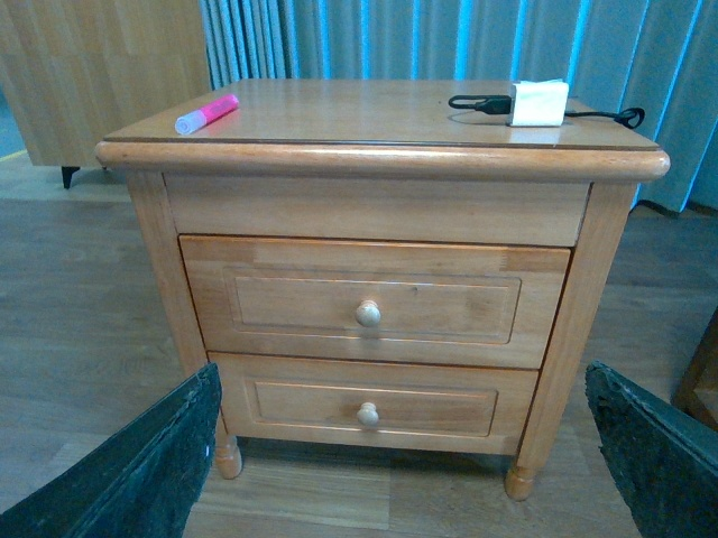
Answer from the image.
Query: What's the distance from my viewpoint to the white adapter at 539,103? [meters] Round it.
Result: 0.40 m
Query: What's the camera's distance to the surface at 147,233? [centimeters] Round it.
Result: 43 cm
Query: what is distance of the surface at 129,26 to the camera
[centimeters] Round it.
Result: 136 cm
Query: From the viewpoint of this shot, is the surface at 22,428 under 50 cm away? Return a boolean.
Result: false
